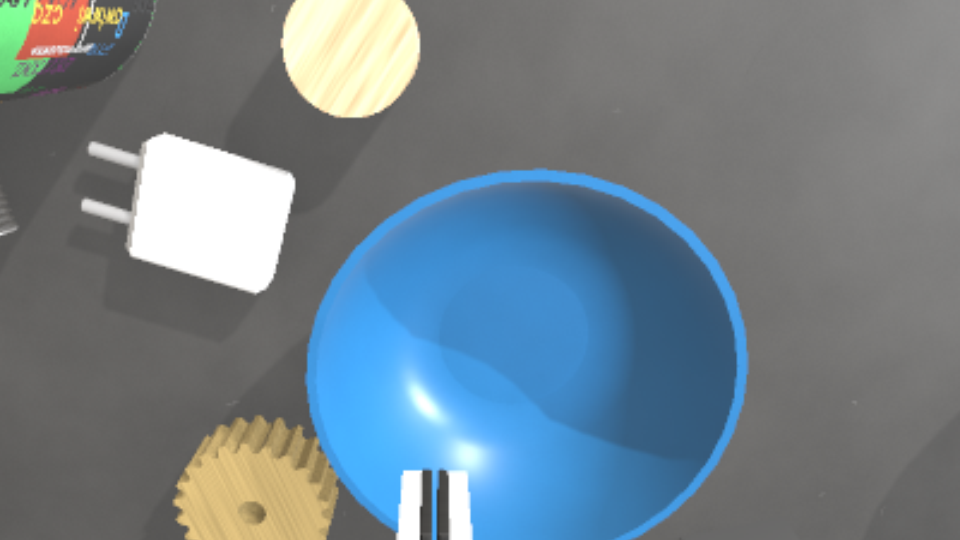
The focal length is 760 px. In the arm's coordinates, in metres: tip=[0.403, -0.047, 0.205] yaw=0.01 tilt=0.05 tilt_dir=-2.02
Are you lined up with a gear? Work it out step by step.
Gear: pixel (267, 478)
Where the gripper would land: (443, 316)
Offset right in the image ≈ -0.063 m
Offset up in the image ≈ -0.056 m
Image right, in the arm's axes = (cos(yaw), sin(yaw)) = (cos(0.01), sin(0.01)) = (1.000, 0.010)
Image up, in the arm's axes = (-sin(yaw), cos(yaw)) = (-0.010, 1.000)
Move = offset right × image right + offset up × image up = -0.063 × (1.000, 0.010) + (-0.056) × (-0.010, 1.000) = (-0.062, -0.057) m
Goal = tip + move = (0.403, -0.047) + (-0.062, -0.057) = (0.341, -0.104) m
Length of the move = √((-0.062)² + (-0.057)²) = 0.084 m
Lined up (within 0.02 m)? 0.084 ≥ 0.02, so no
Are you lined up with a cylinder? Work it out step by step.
Cylinder: pixel (351, 44)
Where the gripper would land: (443, 316)
Offset right in the image ≈ -0.026 m
Offset up in the image ≈ 0.088 m
Image right, in the arm's axes = (cos(yaw), sin(yaw)) = (cos(0.01), sin(0.01)) = (1.000, 0.010)
Image up, in the arm's axes = (-sin(yaw), cos(yaw)) = (-0.010, 1.000)
Move = offset right × image right + offset up × image up = -0.026 × (1.000, 0.010) + 0.088 × (-0.010, 1.000) = (-0.027, 0.088) m
Goal = tip + move = (0.403, -0.047) + (-0.027, 0.088) = (0.376, 0.041) m
Length of the move = √((-0.027)² + 0.088²) = 0.092 m
Lined up (within 0.02 m)? 0.092 ≥ 0.02, so no
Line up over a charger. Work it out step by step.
Charger: pixel (202, 210)
Where the gripper would land: (443, 316)
Offset right in the image ≈ -0.077 m
Offset up in the image ≈ 0.040 m
Image right, in the arm's axes = (cos(yaw), sin(yaw)) = (cos(0.01), sin(0.01)) = (1.000, 0.010)
Image up, in the arm's axes = (-sin(yaw), cos(yaw)) = (-0.010, 1.000)
Move = offset right × image right + offset up × image up = -0.077 × (1.000, 0.010) + 0.040 × (-0.010, 1.000) = (-0.077, 0.039) m
Goal = tip + move = (0.403, -0.047) + (-0.077, 0.039) = (0.326, -0.008) m
Length of the move = √((-0.077)² + 0.039²) = 0.086 m
Lined up before the move (within 0.02 m)? 0.086 ≥ 0.02, so no
